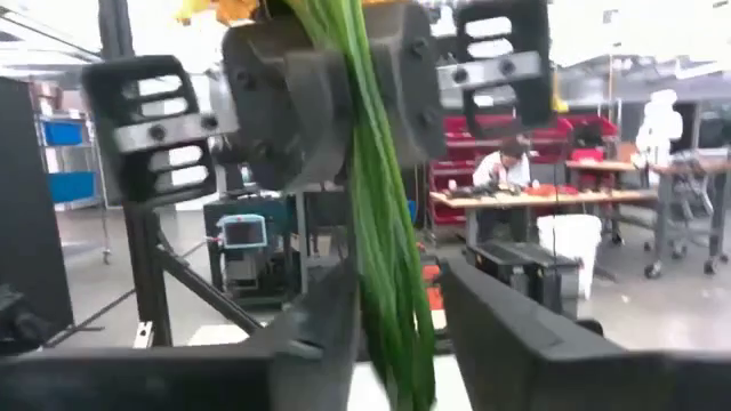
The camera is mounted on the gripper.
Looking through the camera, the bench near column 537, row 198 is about 3.204m away.
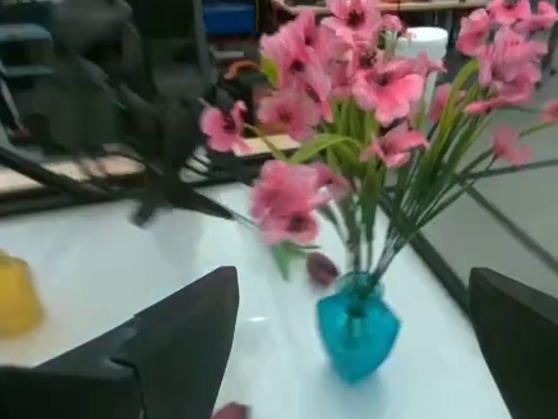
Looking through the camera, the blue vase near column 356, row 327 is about 0.401m away.
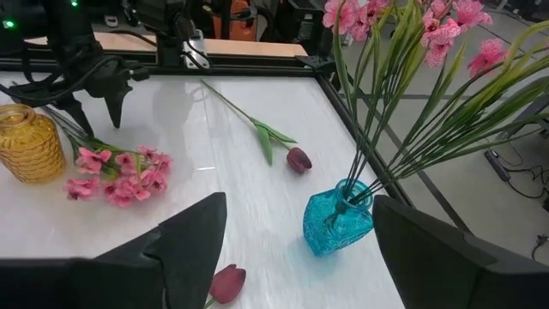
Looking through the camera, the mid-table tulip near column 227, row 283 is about 0.321m away.
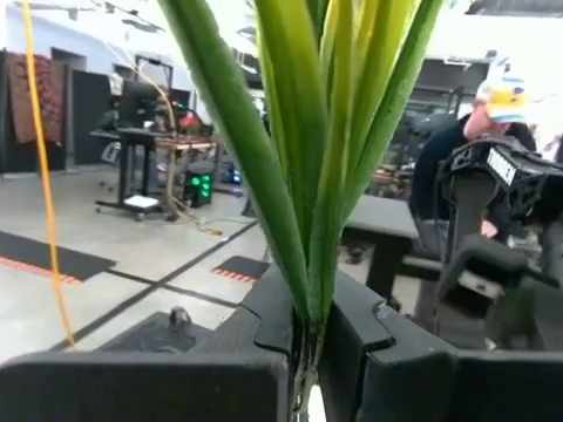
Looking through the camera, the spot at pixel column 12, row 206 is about 4.252m away.
